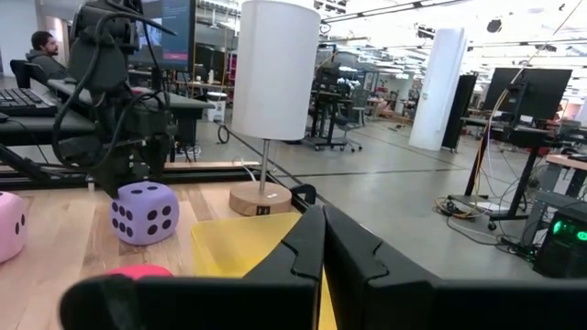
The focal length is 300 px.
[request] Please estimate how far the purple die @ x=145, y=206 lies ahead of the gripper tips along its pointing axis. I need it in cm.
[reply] approx. 31.3 centimetres
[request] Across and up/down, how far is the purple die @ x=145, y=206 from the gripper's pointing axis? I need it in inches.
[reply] 9.6 inches left and 6.5 inches down
